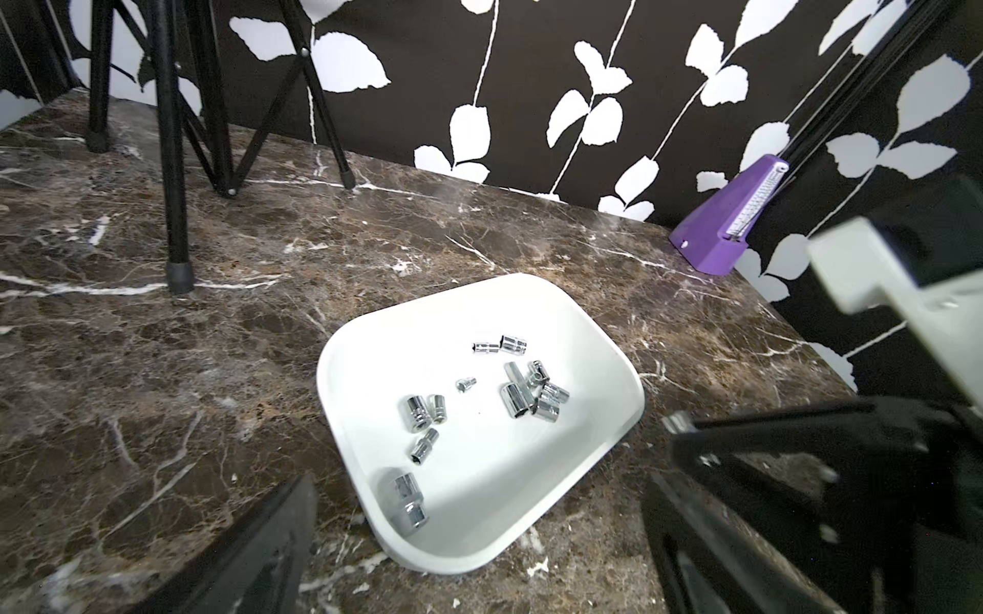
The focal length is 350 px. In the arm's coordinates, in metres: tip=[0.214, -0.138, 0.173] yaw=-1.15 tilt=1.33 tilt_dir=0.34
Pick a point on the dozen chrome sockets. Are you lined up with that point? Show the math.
Dozen chrome sockets: at (519, 398)
Going straight down, the gripper lands at: (391, 606)
Gap right in the image ~ 0.085 m
Gap up in the image ~ 0.139 m
Image right, in the arm's axes = (cos(yaw), sin(yaw)) = (cos(-1.15), sin(-1.15)) = (0.408, -0.913)
Image up, in the arm's axes = (-sin(yaw), cos(yaw)) = (0.913, 0.408)
Move = gap right * image right + gap up * image up = 0.085 * (0.408, -0.913) + 0.139 * (0.913, 0.408) = (0.162, -0.021) m
Goal = tip + move = (0.214, -0.138) + (0.162, -0.021) = (0.376, -0.159) m
Length of the move = sqrt(0.162**2 + (-0.021)**2) = 0.163 m
Lined up (within 0.02 m)? 0.163 >= 0.02, so no
